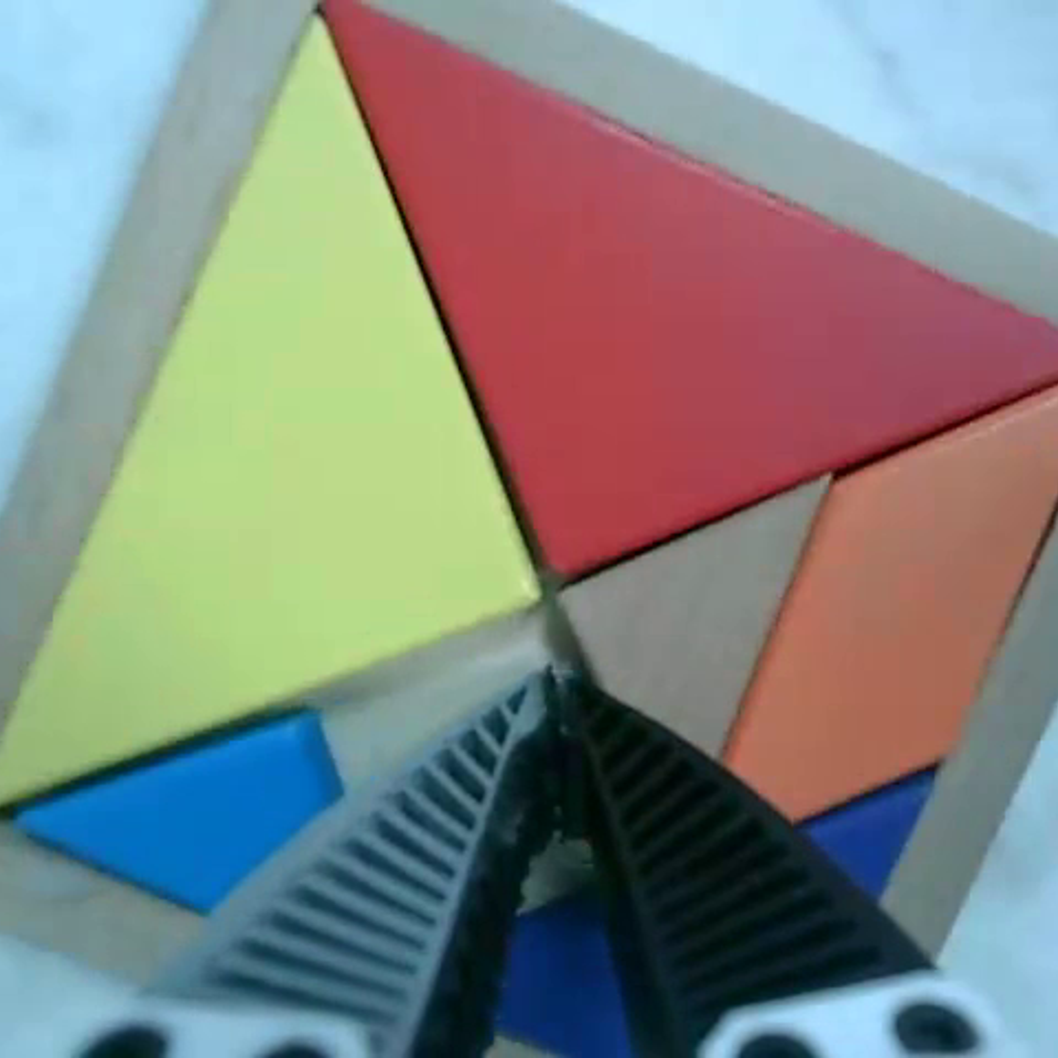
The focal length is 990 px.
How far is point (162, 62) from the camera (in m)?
0.119
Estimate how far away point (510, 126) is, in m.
0.119
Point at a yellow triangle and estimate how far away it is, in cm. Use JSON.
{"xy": [285, 461], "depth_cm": 12.2}
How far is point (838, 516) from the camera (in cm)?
12.4
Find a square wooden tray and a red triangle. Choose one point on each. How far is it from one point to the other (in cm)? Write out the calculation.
Square wooden tray: at (144, 287), depth ~ 12.0 cm
Red triangle: at (686, 309), depth ~ 12.1 cm
Difference in the image plane ~ 6.5 cm
Depth difference = 12.1 - 12.0 = 0.1 cm
Total distance = sqrt(difference in the image plane**2 + depth difference**2) = sqrt(6.5**2 + 0.1**2) = 6.5 cm
